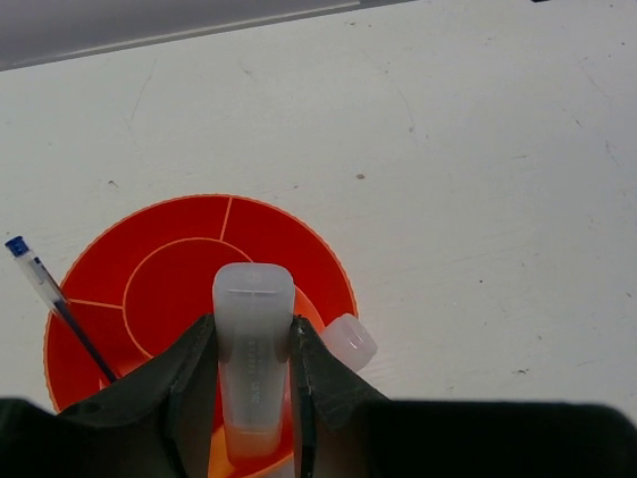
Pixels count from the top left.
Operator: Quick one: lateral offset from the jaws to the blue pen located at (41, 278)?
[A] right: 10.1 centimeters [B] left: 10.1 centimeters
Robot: [B] left: 10.1 centimeters
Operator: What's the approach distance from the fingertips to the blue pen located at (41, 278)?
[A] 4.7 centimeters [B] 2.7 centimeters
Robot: [A] 4.7 centimeters
